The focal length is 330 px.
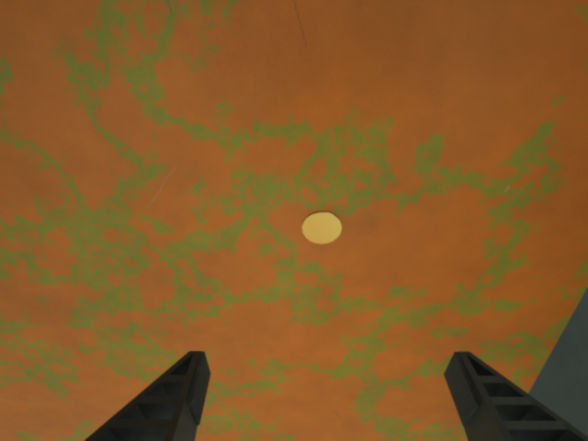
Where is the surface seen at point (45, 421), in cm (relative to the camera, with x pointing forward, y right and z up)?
(37.7, -28.2, -22.8)

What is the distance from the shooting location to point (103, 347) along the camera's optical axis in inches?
11.47

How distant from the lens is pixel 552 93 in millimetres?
161

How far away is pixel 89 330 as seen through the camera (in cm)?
27.7

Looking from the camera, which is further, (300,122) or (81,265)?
(81,265)

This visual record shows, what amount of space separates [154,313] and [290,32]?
0.223 meters

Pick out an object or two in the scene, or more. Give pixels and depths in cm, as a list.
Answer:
- coin [322, 227]: 20.8 cm

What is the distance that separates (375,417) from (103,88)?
38.5 centimetres

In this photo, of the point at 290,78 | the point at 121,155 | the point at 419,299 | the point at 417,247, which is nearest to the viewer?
the point at 290,78

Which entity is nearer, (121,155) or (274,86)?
(274,86)

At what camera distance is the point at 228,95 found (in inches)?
6.46

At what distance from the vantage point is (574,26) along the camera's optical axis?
0.145 m

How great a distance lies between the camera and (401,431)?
0.377 meters

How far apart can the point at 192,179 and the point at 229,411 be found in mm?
281

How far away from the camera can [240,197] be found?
0.652 ft

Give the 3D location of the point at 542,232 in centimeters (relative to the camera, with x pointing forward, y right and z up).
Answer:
(21.0, 15.7, -0.8)

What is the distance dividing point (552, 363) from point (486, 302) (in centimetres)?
76.2

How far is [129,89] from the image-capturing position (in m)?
0.163
